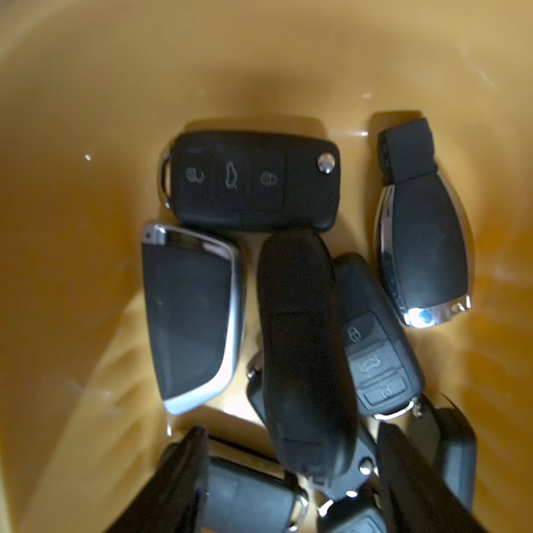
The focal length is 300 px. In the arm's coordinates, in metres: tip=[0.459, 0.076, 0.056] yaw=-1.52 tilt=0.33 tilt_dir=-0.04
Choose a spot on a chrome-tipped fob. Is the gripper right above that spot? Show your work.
Chrome-tipped fob: pixel (423, 240)
Where the gripper would land: (288, 439)
Offset right in the image ~ 0.053 m
Offset up in the image ~ 0.057 m
Image right, in the arm's axes = (cos(yaw), sin(yaw)) = (cos(-1.52), sin(-1.52)) = (0.051, -0.999)
Image up, in the arm's axes = (-sin(yaw), cos(yaw)) = (0.999, 0.051)
Move = offset right * image right + offset up * image up = 0.053 * (0.051, -0.999) + 0.057 * (0.999, 0.051) = (0.060, -0.050) m
Target = tip + move = (0.459, 0.076) + (0.060, -0.050) = (0.519, 0.026) m
Length of the move = sqrt(0.060**2 + (-0.050)**2) = 0.078 m
Lined up (within 0.02 m)? 0.078 >= 0.02, so no
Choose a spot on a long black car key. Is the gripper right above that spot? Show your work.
Long black car key: pixel (305, 346)
Where the gripper would land: (288, 439)
Offset right in the image ~ 0.005 m
Offset up in the image ~ 0.027 m
Image right, in the arm's axes = (cos(yaw), sin(yaw)) = (cos(-1.52), sin(-1.52)) = (0.051, -0.999)
Image up, in the arm's axes = (-sin(yaw), cos(yaw)) = (0.999, 0.051)
Move = offset right * image right + offset up * image up = 0.005 * (0.051, -0.999) + 0.027 * (0.999, 0.051) = (0.027, -0.004) m
Target = tip + move = (0.459, 0.076) + (0.027, -0.004) = (0.486, 0.072) m
Length of the move = sqrt(0.027**2 + (-0.004)**2) = 0.027 m
Lined up (within 0.02 m)? 0.027 >= 0.02, so no
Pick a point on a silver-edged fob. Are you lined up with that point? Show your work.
Silver-edged fob: pixel (192, 319)
Where the gripper would land: (288, 439)
Offset right in the image ~ -0.038 m
Offset up in the image ~ 0.029 m
Image right, in the arm's axes = (cos(yaw), sin(yaw)) = (cos(-1.52), sin(-1.52)) = (0.051, -0.999)
Image up, in the arm's axes = (-sin(yaw), cos(yaw)) = (0.999, 0.051)
Move = offset right * image right + offset up * image up = -0.038 * (0.051, -0.999) + 0.029 * (0.999, 0.051) = (0.027, 0.039) m
Target = tip + move = (0.459, 0.076) + (0.027, 0.039) = (0.486, 0.115) m
Length of the move = sqrt(0.027**2 + 0.039**2) = 0.047 m
Lined up (within 0.02 m)? 0.047 >= 0.02, so no
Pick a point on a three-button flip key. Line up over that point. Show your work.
Three-button flip key: pixel (252, 179)
Where the gripper would land: (288, 439)
Offset right in the image ~ -0.013 m
Offset up in the image ~ 0.079 m
Image right, in the arm's axes = (cos(yaw), sin(yaw)) = (cos(-1.52), sin(-1.52)) = (0.051, -0.999)
Image up, in the arm's axes = (-sin(yaw), cos(yaw)) = (0.999, 0.051)
Move = offset right * image right + offset up * image up = -0.013 * (0.051, -0.999) + 0.079 * (0.999, 0.051) = (0.078, 0.017) m
Target = tip + move = (0.459, 0.076) + (0.078, 0.017) = (0.537, 0.093) m
Length of the move = sqrt(0.078**2 + 0.017**2) = 0.080 m
Already lined up (within 0.02 m)? 0.080 >= 0.02, so no
